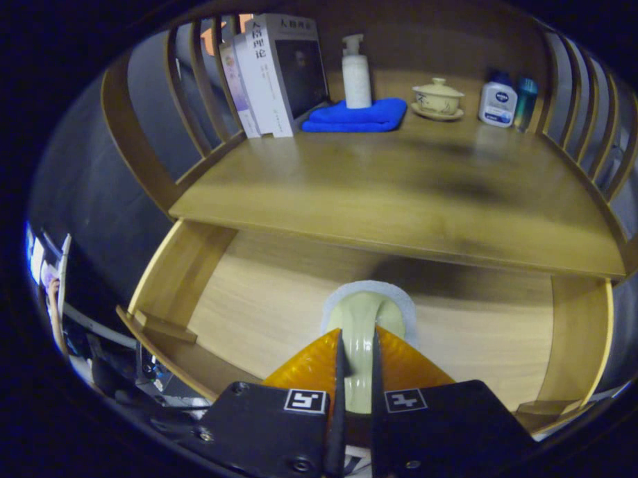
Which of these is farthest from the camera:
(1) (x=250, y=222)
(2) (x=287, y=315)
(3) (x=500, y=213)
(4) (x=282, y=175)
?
(2) (x=287, y=315)

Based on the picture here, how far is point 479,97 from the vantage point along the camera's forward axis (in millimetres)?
231

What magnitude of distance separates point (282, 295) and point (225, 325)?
96 mm

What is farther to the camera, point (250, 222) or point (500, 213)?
point (250, 222)

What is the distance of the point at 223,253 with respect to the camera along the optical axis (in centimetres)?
33.5

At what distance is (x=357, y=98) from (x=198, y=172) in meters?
0.28

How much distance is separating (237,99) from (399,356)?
0.41m

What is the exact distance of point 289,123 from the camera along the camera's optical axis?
0.930 ft

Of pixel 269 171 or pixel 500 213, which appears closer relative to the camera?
pixel 500 213

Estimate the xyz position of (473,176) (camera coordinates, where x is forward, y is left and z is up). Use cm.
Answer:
(16.8, -14.4, 7.1)

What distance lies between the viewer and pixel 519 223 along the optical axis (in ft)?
0.40

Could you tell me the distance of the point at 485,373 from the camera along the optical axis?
13.9 centimetres

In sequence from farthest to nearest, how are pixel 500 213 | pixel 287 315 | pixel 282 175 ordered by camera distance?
pixel 287 315 → pixel 282 175 → pixel 500 213

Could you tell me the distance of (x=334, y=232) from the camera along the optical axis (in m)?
0.16

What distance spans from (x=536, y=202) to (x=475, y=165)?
0.08 m

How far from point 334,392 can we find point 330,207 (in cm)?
14.6

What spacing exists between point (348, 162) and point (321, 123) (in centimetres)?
12.1

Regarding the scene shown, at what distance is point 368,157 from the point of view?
217 millimetres

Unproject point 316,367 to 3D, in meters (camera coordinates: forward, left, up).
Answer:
(0.091, 0.004, -0.071)

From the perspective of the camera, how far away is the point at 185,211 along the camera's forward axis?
0.765ft

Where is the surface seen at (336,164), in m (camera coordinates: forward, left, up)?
(0.220, -0.015, 0.089)

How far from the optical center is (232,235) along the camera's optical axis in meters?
0.35
